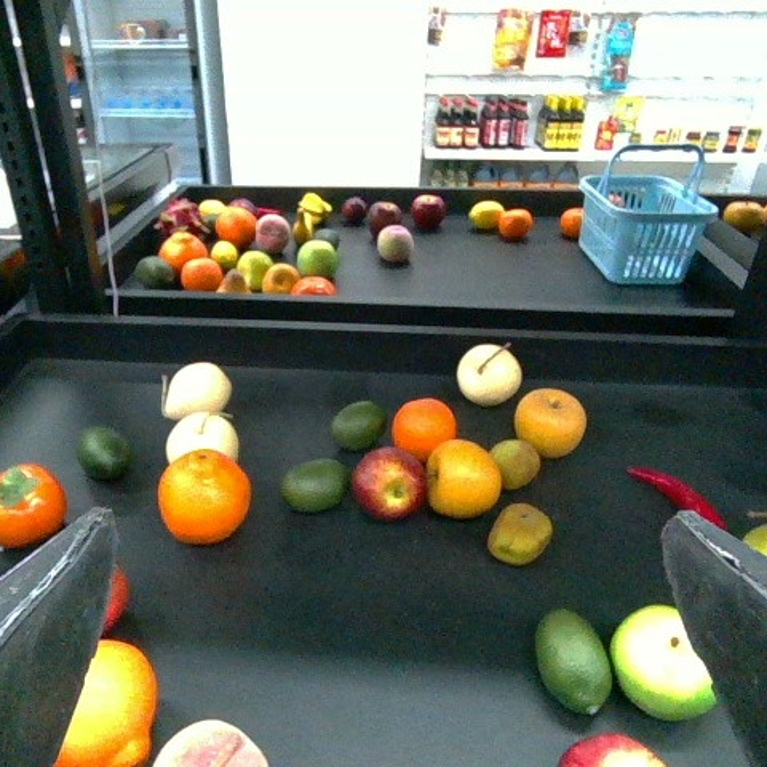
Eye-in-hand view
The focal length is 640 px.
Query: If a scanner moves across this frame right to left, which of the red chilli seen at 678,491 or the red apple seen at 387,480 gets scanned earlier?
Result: The red chilli
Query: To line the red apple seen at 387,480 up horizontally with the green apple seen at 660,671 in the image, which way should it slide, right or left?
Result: Right
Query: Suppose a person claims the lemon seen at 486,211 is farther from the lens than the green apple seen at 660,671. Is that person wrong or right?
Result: Right
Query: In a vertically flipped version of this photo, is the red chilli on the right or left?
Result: Right
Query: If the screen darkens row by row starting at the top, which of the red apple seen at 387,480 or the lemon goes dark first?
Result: The lemon
